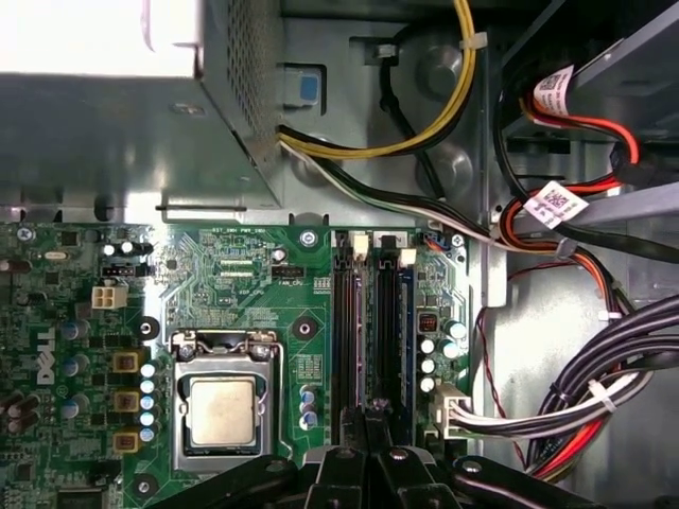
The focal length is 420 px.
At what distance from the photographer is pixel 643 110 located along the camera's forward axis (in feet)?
0.566

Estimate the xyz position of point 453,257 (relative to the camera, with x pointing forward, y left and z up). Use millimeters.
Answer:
(207, -57, 2)

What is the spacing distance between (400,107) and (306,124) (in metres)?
0.050

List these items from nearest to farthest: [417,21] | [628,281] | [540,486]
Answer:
[540,486]
[628,281]
[417,21]

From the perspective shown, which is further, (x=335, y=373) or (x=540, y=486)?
(x=335, y=373)

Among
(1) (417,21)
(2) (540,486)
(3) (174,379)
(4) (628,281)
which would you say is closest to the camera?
(2) (540,486)

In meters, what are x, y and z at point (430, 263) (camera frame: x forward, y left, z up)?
(0.206, -0.045, -0.002)

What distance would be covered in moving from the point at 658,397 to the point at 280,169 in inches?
9.49

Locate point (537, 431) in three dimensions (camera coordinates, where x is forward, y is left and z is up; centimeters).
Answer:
(15.8, -7.6, -6.5)

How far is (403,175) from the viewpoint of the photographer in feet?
0.709

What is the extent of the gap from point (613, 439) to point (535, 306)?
0.288 ft

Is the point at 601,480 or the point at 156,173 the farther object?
the point at 601,480

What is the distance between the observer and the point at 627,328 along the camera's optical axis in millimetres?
154

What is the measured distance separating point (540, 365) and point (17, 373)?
26.2 cm

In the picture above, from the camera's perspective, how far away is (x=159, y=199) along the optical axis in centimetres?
18.5

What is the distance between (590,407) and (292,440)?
0.129m

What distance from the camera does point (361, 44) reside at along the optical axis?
0.217 m

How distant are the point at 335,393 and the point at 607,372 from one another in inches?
4.46

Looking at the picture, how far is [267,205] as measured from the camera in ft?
0.643

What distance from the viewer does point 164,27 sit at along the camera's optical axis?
0.061m

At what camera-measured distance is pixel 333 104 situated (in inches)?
8.51

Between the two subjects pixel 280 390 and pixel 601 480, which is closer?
pixel 280 390

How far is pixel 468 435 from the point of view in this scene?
0.178 m
